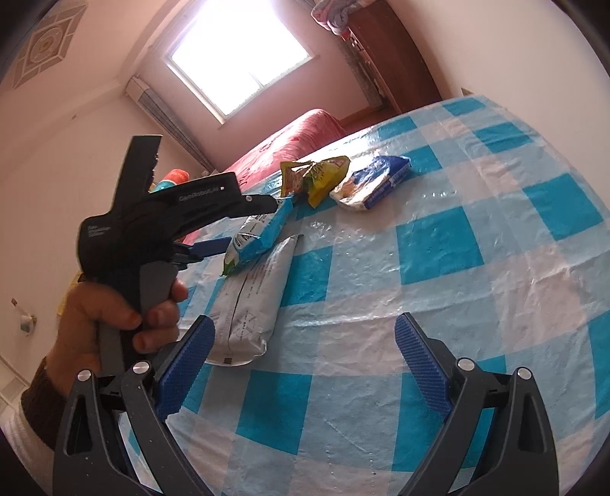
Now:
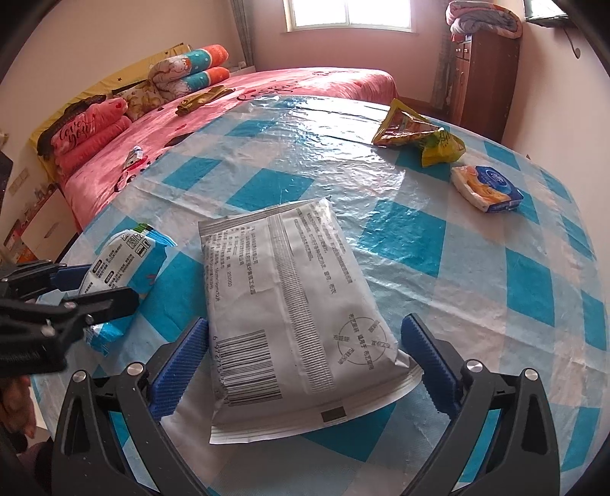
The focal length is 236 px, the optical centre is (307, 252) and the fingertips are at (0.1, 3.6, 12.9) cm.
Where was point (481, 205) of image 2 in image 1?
[359, 207]
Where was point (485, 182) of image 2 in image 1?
[362, 180]
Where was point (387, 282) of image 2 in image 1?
[289, 322]
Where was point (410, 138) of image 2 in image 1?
[297, 190]
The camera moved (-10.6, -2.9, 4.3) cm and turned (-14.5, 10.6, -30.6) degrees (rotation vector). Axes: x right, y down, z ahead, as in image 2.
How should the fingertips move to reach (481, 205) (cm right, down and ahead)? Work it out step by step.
In image 1: (359, 207)
Lens distortion: too large to triangulate
Depth ≈ 15.2 cm
Right of the camera ≈ 14.4 cm
Down from the camera ≈ -3.9 cm
From the fingertips = (right, down, depth) - fingertips = (14.4, -3.9, 15.2) - (0.1, 3.6, 12.9) = (14.3, -7.5, 2.3) cm
Between the fingers? no
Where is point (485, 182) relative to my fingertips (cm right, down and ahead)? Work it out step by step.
In image 1: (362, 180)
Lens distortion: too large to triangulate
Depth ≈ 16.3 cm
Right of the camera ≈ 16.4 cm
Down from the camera ≈ -6.5 cm
From the fingertips = (right, down, depth) - fingertips = (16.4, -6.5, 16.3) - (0.1, 3.6, 12.9) = (16.3, -10.1, 3.4) cm
Between the fingers? no
